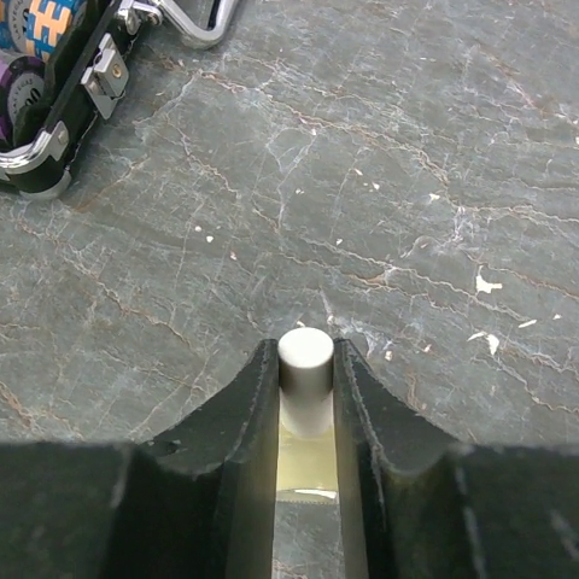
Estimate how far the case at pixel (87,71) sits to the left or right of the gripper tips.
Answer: left 0.091 m
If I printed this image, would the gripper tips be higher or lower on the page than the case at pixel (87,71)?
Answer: lower
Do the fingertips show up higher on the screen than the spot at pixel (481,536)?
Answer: yes
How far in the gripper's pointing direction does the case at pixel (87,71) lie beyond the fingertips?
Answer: approx. 0.123 m
